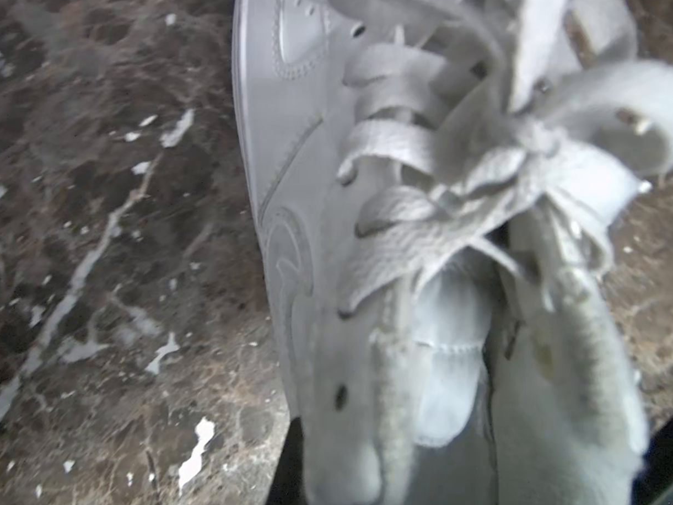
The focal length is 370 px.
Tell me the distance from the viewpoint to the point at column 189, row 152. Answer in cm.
16 centimetres.
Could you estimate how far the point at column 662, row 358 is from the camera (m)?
0.19 metres.
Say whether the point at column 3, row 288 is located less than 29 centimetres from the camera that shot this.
Yes.
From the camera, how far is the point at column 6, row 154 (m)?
0.15 metres.
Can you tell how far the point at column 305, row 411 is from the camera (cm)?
7 centimetres.
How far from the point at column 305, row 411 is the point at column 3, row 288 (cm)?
16 centimetres.
